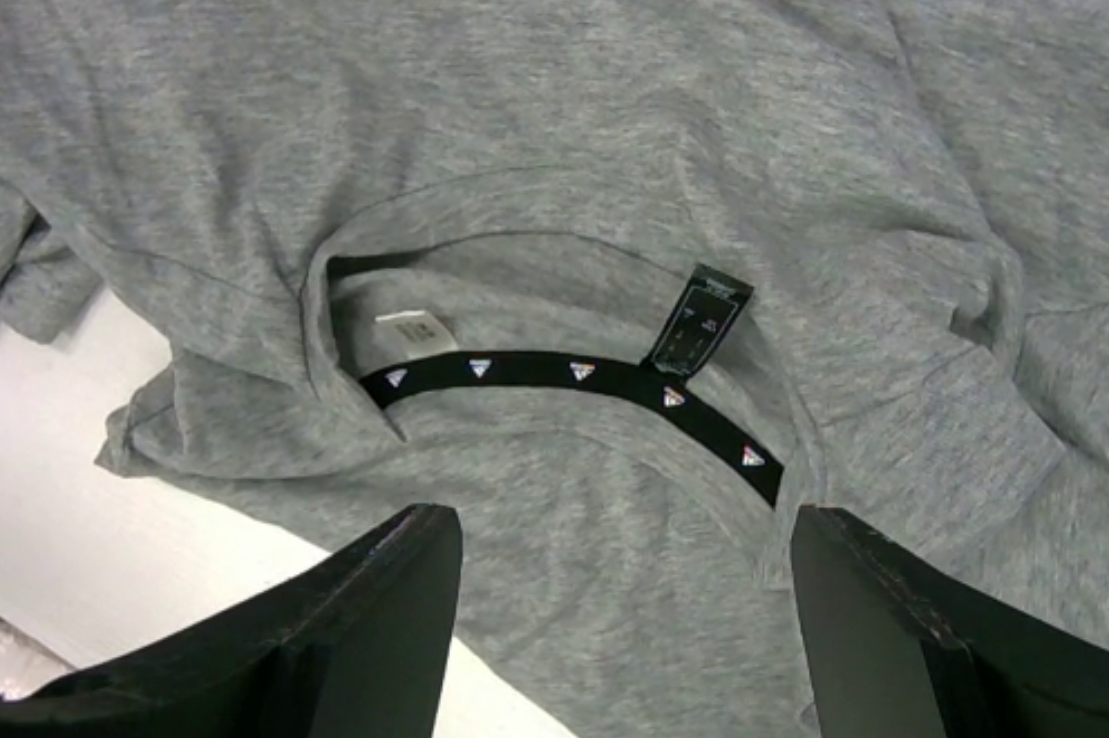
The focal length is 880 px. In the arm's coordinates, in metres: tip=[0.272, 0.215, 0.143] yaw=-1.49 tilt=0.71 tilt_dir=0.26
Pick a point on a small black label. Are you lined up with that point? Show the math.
Small black label: at (712, 303)
Where the gripper would land if lowered vertically: (695, 399)
Gap right in the picture ≈ 0.008 m
Gap up in the picture ≈ 0.031 m
Picture right, in the arm's axes = (cos(yaw), sin(yaw)) = (cos(-1.49), sin(-1.49)) = (0.081, -0.997)
Picture up, in the arm's axes = (-sin(yaw), cos(yaw)) = (0.997, 0.081)
Move = gap right * picture right + gap up * picture up = 0.008 * (0.081, -0.997) + 0.031 * (0.997, 0.081) = (0.032, -0.005) m
Target = tip + move = (0.272, 0.215) + (0.032, -0.005) = (0.304, 0.210) m
Length of the move = sqrt(0.032^2 + (-0.005)^2) = 0.032 m
Lined up (within 0.02 m)? 0.032 >= 0.02, so no
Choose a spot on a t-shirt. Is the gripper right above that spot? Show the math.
T-shirt: at (1005, 126)
Where the gripper would land if lowered vertically: (695, 399)
Gap right in the picture ≈ 0.086 m
Gap up in the picture ≈ 0.078 m
Picture right, in the arm's axes = (cos(yaw), sin(yaw)) = (cos(-1.49), sin(-1.49)) = (0.081, -0.997)
Picture up, in the arm's axes = (-sin(yaw), cos(yaw)) = (0.997, 0.081)
Move = gap right * picture right + gap up * picture up = 0.086 * (0.081, -0.997) + 0.078 * (0.997, 0.081) = (0.085, -0.079) m
Target = tip + move = (0.272, 0.215) + (0.085, -0.079) = (0.357, 0.136) m
Length of the move = sqrt(0.085^2 + (-0.079)^2) = 0.116 m
Lined up (within 0.02 m)? 0.116 >= 0.02, so no
